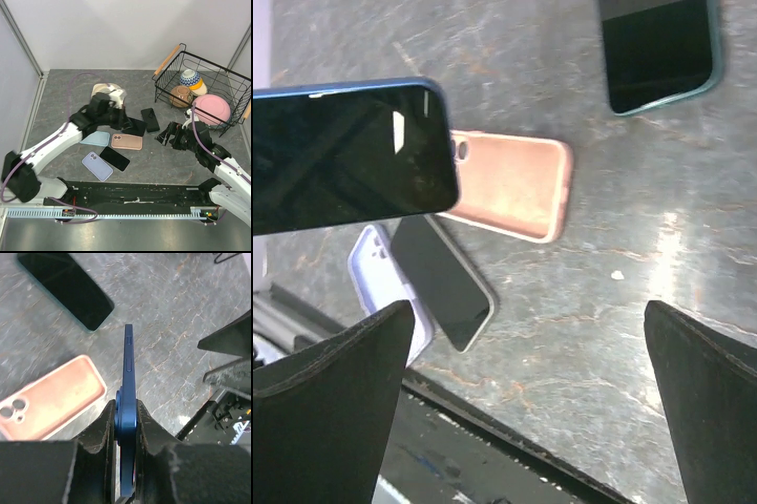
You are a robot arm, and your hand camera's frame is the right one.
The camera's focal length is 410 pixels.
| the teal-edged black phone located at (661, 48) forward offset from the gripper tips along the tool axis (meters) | 0.174 |
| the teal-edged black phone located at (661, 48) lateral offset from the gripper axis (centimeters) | right by 8.0 |
